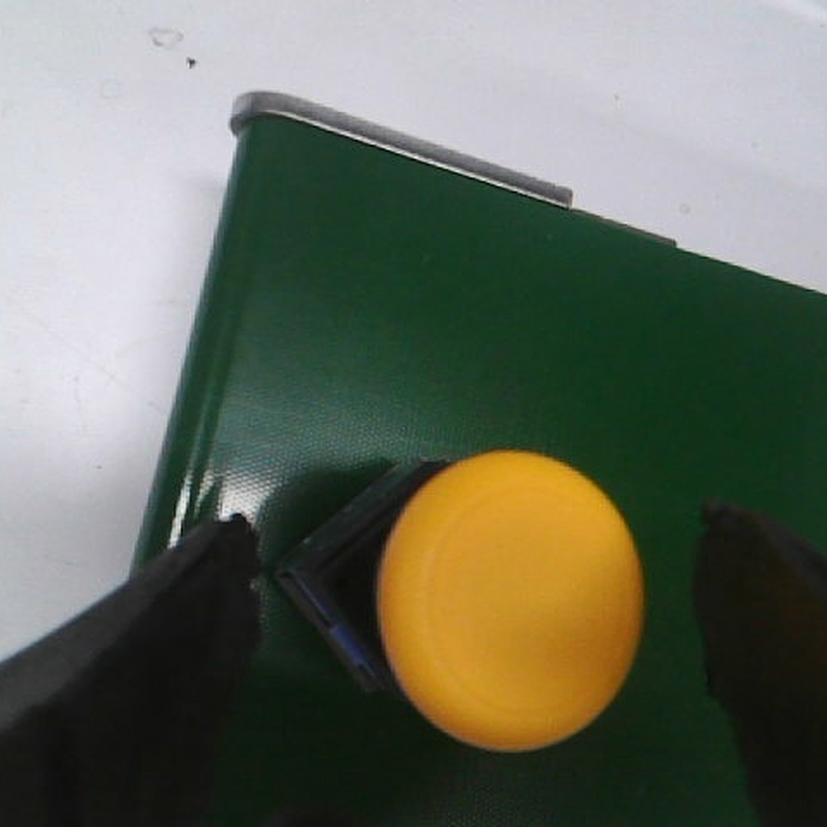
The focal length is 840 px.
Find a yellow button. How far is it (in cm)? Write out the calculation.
Location: (512, 581)
Opposite edges: (509, 452), (509, 750)
Span in the image = 750 − 452 = 298 px
Actual span ≈ 3.9 cm
Depth = focal length × actual span / span in the image = 840 × 3.9 / 298 = 11.0 cm
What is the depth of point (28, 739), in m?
0.068
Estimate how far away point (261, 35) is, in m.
0.263
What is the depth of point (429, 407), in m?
0.191
